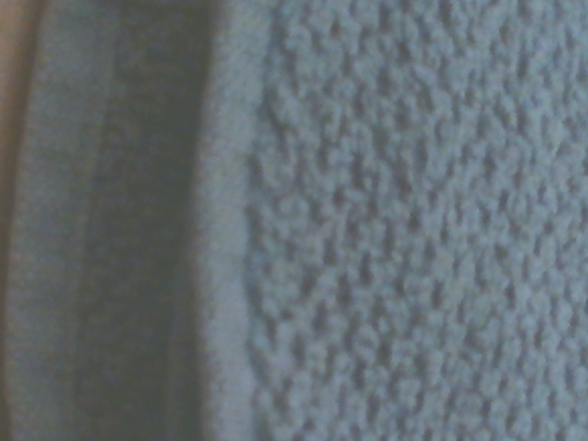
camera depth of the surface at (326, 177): 13.5 cm
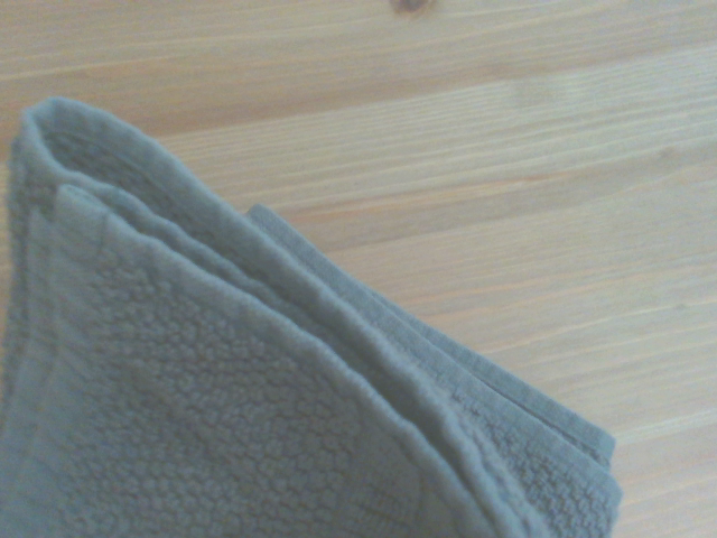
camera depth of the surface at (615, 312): 26.4 cm
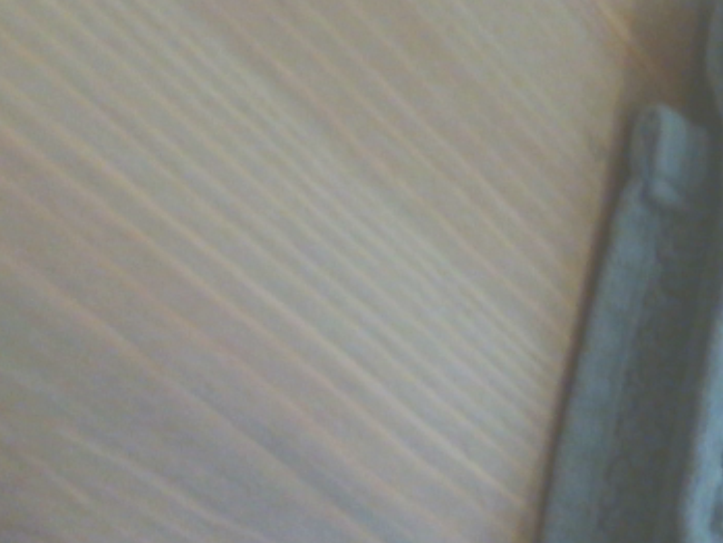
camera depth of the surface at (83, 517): 13.3 cm
